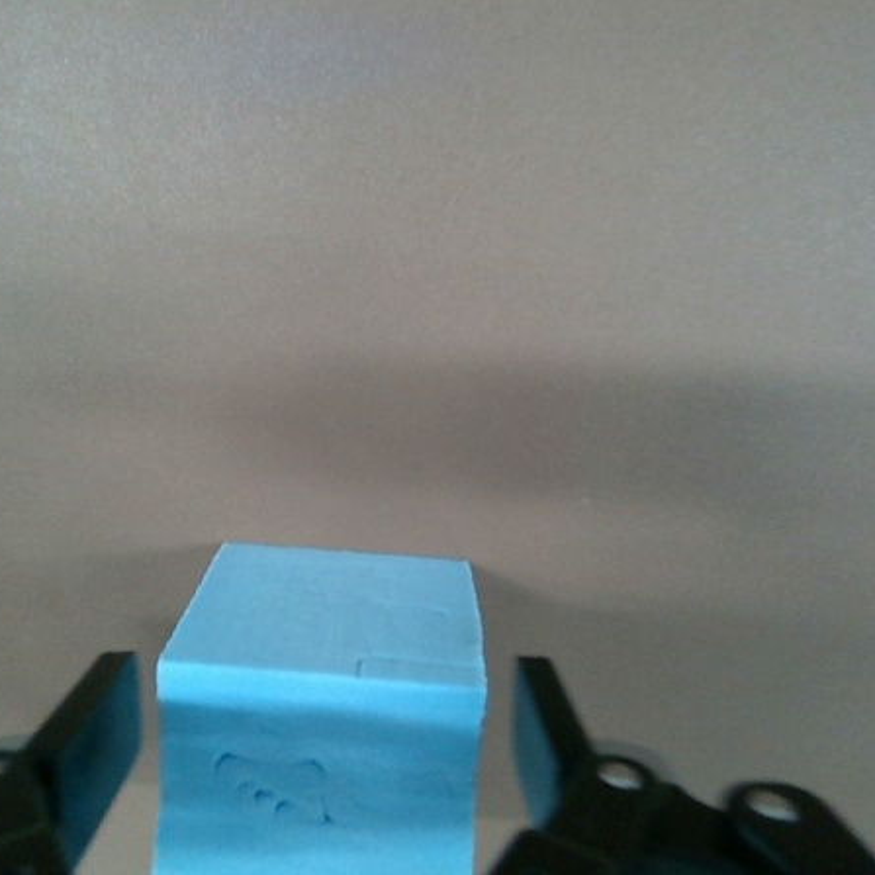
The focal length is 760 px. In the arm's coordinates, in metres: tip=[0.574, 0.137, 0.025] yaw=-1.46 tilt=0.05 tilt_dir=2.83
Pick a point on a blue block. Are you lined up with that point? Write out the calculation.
Blue block: pixel (322, 717)
Going straight down, the gripper lands at: (332, 684)
Error right in the image ≈ 0.000 m
Error up in the image ≈ 0.010 m (as if seen from straight overhead; perspective puts the point's pixel below the landing spot)
Image right, in the arm's axes = (cos(yaw), sin(yaw)) = (cos(-1.46), sin(-1.46)) = (0.111, -0.994)
Image up, in the arm's axes = (-sin(yaw), cos(yaw)) = (0.994, 0.111)
Move = error right × image right + error up × image up = 0.000 × (0.111, -0.994) + 0.010 × (0.994, 0.111) = (0.010, 0.001) m
Goal = tip + move = (0.574, 0.137) + (0.010, 0.001) = (0.584, 0.138) m
Distance to move = √(0.010² + 0.001²) = 0.010 m
Lined up (within 0.02 m)? 0.010 < 0.02, so yes
